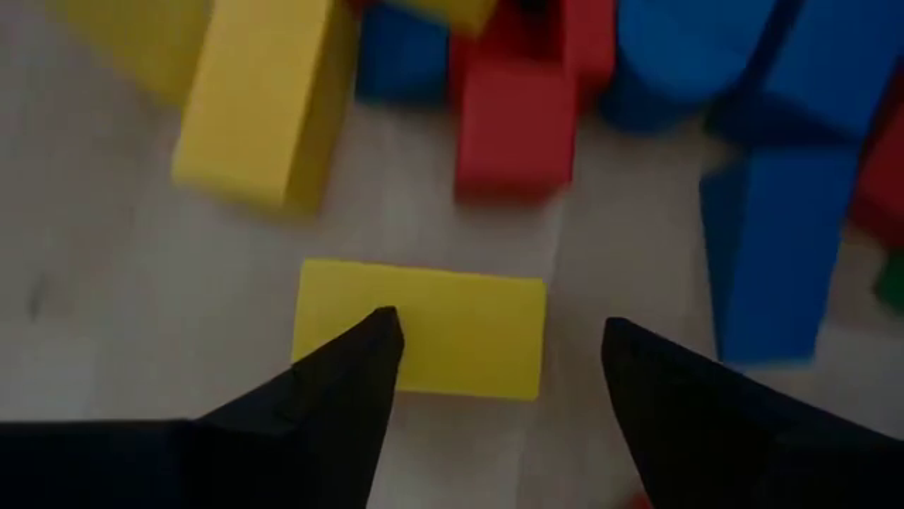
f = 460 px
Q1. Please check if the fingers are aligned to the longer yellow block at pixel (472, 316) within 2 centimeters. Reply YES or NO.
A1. YES

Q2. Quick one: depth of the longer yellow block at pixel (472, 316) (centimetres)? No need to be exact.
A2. 11 centimeters

